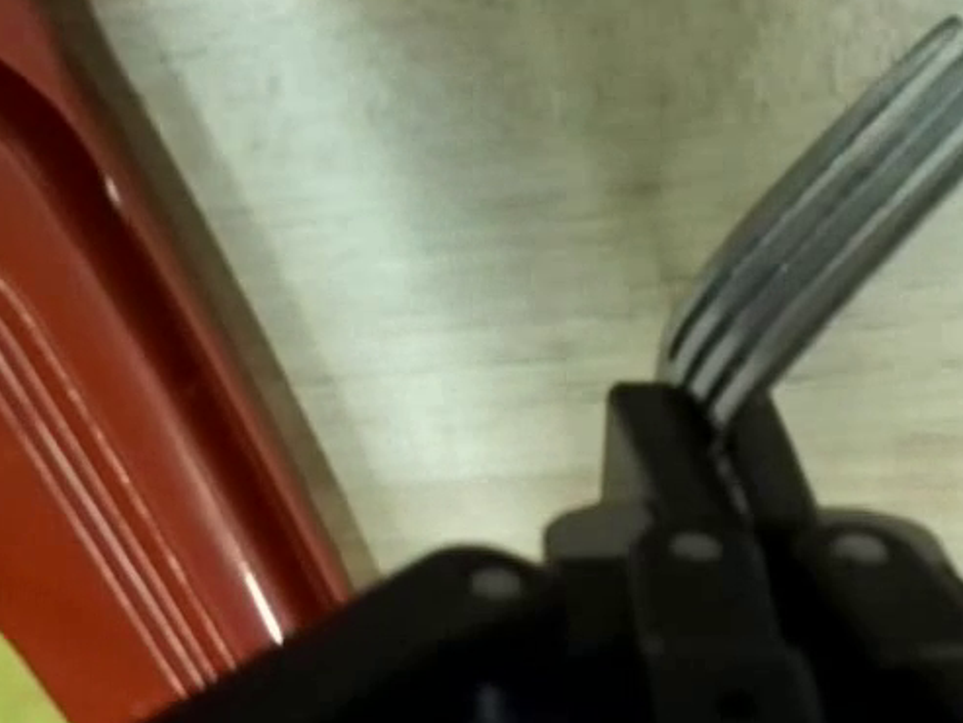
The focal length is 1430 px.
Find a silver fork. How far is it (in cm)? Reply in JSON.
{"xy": [905, 143], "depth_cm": 15.6}
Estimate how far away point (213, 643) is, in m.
0.21
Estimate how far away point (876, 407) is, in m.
0.21
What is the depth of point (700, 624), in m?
0.11
